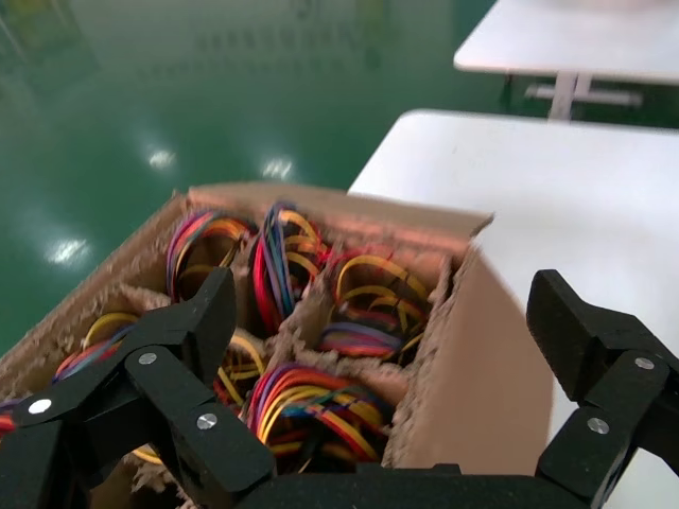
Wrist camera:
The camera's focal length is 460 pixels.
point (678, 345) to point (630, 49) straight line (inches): 37.2
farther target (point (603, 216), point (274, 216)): point (603, 216)
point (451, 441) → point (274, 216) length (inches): 7.8
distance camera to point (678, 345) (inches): 20.7
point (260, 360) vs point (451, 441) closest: point (451, 441)
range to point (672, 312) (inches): 22.1
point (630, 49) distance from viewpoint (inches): 45.0
